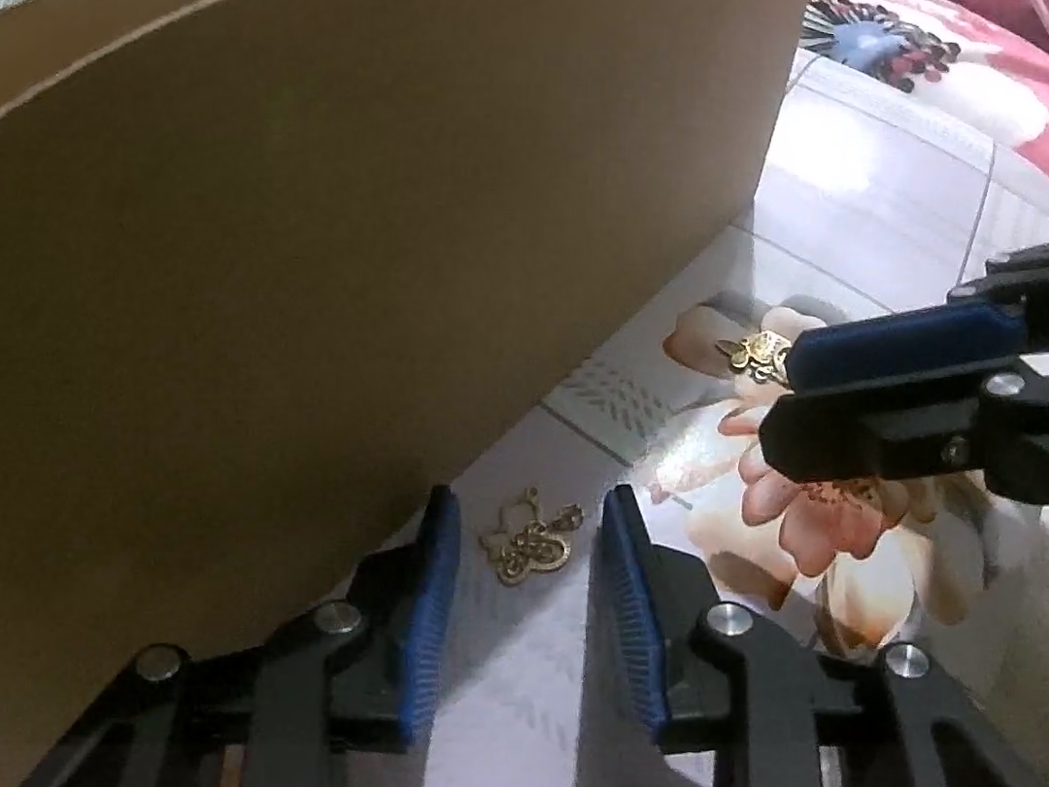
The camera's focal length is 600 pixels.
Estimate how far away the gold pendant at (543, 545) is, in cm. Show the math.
Actual size ~ 1.8 cm
Endpoints: (496, 527), (570, 556)
Size in pixels = sqrt((570 - 496)**2 + (556 - 527)**2) = 79 px
Depth = focal length * actual size / size in pixels = 600 * 1.8 / 79 = 13.7 cm
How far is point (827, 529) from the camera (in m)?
0.126
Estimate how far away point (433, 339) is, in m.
0.093
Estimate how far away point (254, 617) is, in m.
0.099
